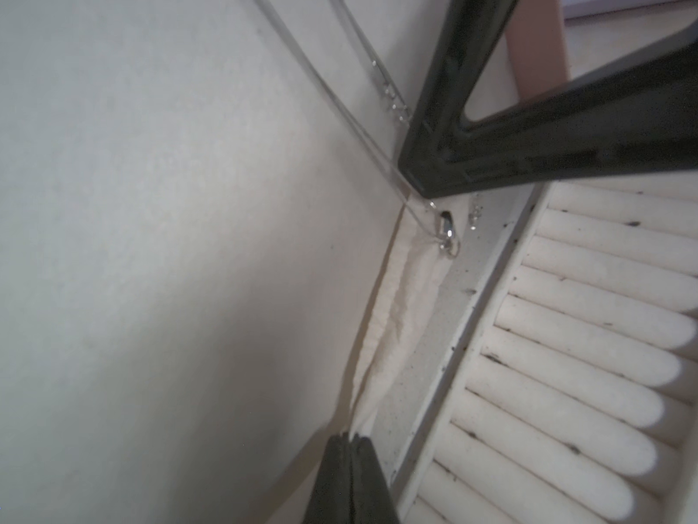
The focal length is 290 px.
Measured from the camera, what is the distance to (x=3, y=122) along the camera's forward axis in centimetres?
3.7

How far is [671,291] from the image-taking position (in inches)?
5.92

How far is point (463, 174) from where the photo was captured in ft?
0.264

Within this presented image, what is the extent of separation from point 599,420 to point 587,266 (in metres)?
0.075

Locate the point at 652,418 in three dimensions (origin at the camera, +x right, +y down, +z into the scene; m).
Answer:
(0.137, 0.066, 0.134)

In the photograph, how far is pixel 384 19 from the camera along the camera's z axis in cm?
8.1

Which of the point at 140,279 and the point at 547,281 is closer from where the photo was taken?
the point at 140,279

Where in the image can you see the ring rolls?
(590, 326)

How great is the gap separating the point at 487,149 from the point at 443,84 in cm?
1.8

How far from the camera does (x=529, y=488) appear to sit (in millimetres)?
139

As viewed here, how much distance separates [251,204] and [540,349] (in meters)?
0.168

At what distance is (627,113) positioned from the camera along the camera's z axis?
0.055 m

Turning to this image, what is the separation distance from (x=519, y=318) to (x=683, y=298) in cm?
7.0

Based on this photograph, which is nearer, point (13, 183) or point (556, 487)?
point (13, 183)

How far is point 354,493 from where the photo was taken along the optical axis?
2.63 inches

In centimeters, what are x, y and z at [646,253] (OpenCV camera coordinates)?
(15.7, -0.4, 16.1)

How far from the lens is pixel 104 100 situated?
43mm
